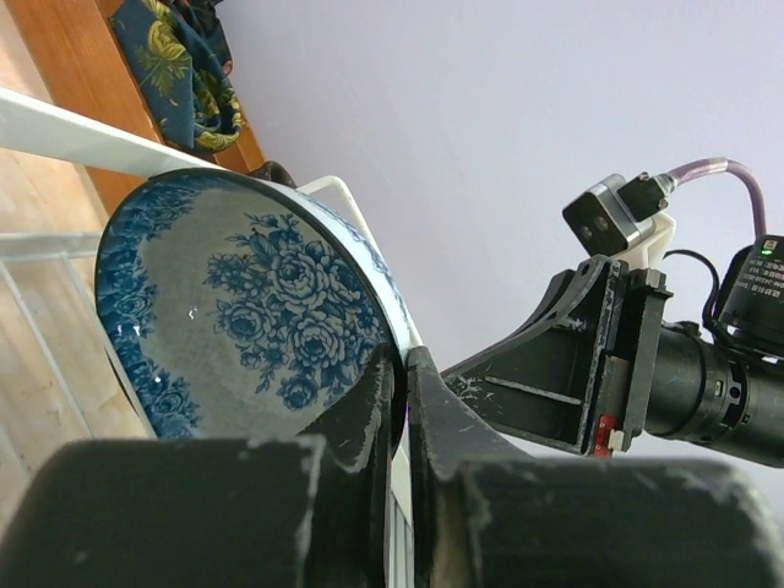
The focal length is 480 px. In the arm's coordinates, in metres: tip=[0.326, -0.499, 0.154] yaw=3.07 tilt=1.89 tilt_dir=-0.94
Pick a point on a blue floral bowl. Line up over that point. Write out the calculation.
Blue floral bowl: pixel (246, 303)
Where the gripper would land: (21, 545)
Gap right in the picture ~ -0.038 m (as if seen from straight overhead; perspective puts the point's pixel right of the landing spot)
Gap up in the picture ~ 0.028 m
Picture right, in the arm's axes = (cos(yaw), sin(yaw)) = (cos(3.07), sin(3.07)) = (-0.997, 0.072)
Picture up, in the arm's axes = (-sin(yaw), cos(yaw)) = (-0.072, -0.997)
Move = gap right * picture right + gap up * picture up = -0.038 * (-0.997, 0.072) + 0.028 * (-0.072, -0.997) = (0.036, -0.031) m
Goal = tip + move = (0.326, -0.499) + (0.036, -0.031) = (0.362, -0.530) m
Distance to move = sqrt(0.036**2 + (-0.031)**2) = 0.048 m
Lined up before moving (within 0.02 m)? 0.048 >= 0.02, so no
